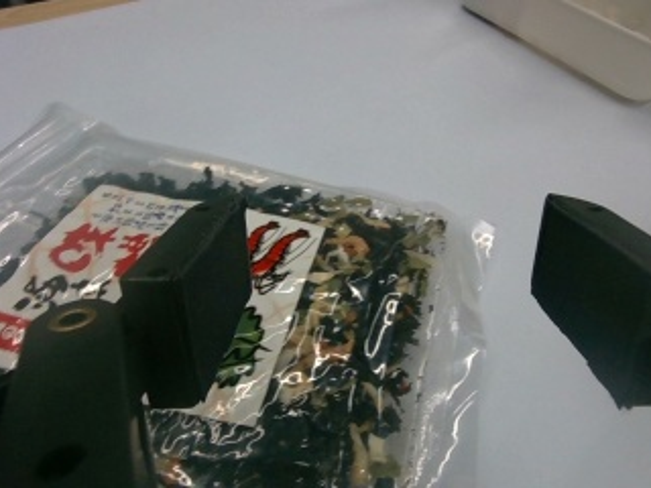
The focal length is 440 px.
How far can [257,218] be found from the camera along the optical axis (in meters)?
0.22

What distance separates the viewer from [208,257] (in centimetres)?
8.6

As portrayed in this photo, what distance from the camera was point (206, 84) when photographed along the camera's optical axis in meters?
0.33

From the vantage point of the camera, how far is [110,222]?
220 mm

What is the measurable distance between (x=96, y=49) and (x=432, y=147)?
10.17 inches

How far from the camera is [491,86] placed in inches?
13.97

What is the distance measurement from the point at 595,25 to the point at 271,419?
1.243 ft

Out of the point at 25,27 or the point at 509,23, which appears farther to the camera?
the point at 509,23

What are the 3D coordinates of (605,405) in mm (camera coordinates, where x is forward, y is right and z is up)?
(192, 129, -75)

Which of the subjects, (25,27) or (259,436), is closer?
(259,436)

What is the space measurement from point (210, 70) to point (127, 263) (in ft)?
0.64

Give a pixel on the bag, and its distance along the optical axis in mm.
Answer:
(361, 336), 182 mm

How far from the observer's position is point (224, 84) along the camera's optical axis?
0.33m

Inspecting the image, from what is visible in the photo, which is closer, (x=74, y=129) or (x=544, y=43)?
(x=74, y=129)

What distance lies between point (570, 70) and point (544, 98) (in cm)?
6.6

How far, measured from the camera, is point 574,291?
87 mm

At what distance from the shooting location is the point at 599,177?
11.49 inches

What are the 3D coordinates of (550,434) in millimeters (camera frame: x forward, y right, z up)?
(183, 98, -83)
